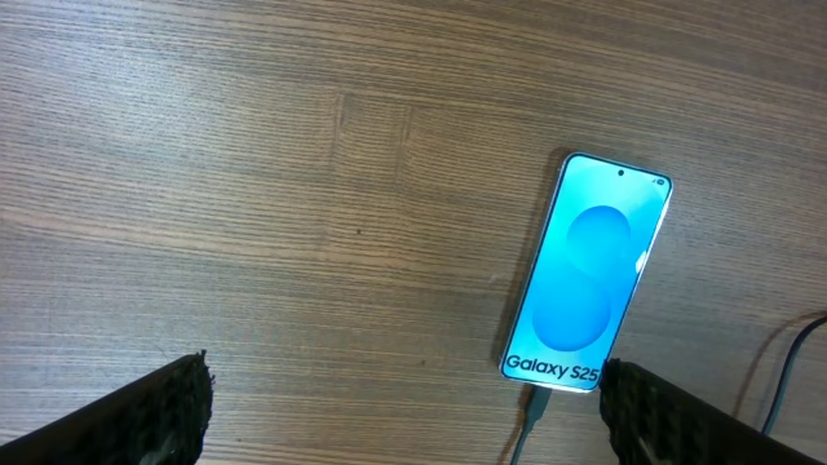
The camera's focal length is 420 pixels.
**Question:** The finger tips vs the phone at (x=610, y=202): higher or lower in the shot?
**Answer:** The finger tips are lower in the shot.

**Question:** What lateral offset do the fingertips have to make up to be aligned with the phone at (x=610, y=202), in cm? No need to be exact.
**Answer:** My estimate is 12 cm to the right.

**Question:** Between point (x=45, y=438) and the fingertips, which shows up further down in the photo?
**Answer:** In the photo, point (x=45, y=438) appears further down.

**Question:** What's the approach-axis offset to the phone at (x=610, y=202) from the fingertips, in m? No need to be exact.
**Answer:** Something like 0.16 m.

